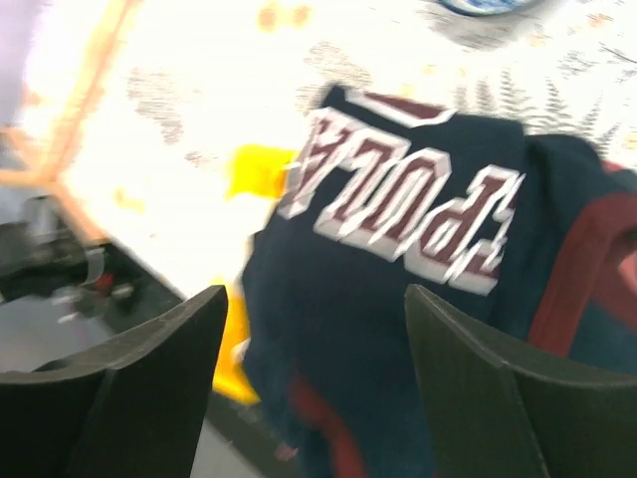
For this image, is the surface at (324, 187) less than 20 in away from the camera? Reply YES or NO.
YES
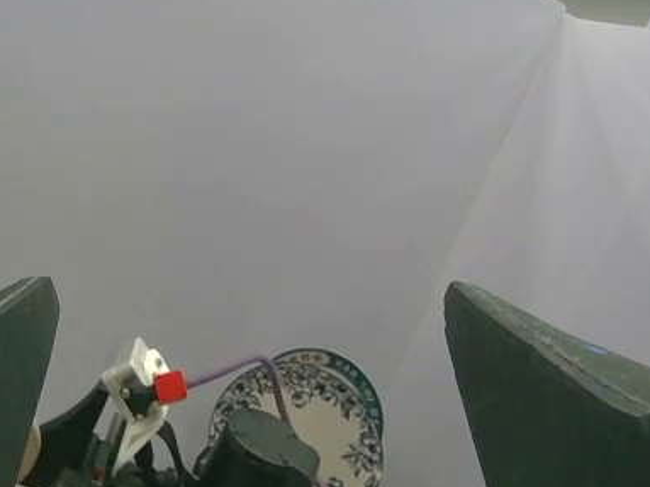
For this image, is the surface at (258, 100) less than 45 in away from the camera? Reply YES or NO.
YES
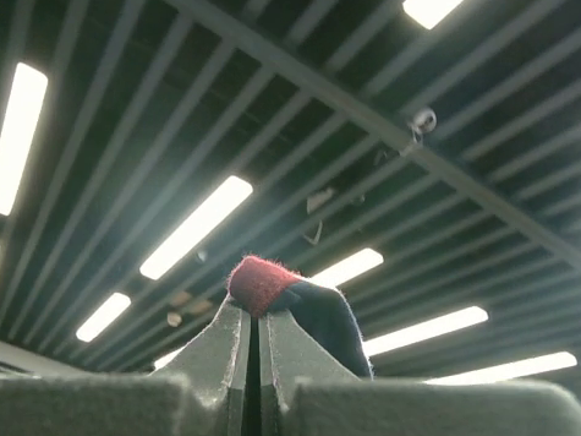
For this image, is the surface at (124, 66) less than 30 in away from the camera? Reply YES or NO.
NO
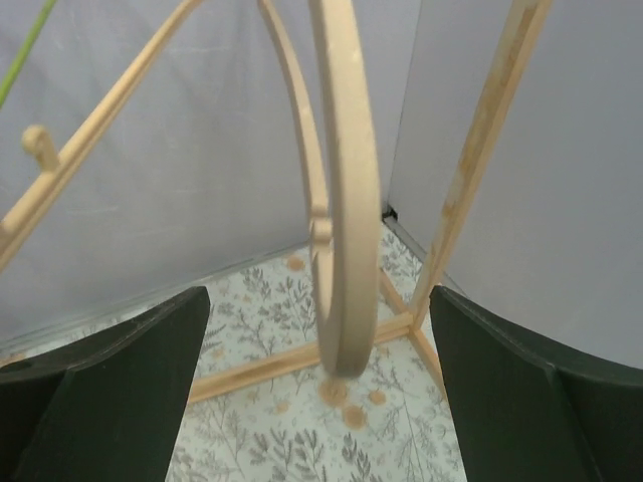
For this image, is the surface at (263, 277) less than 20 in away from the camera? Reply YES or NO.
NO
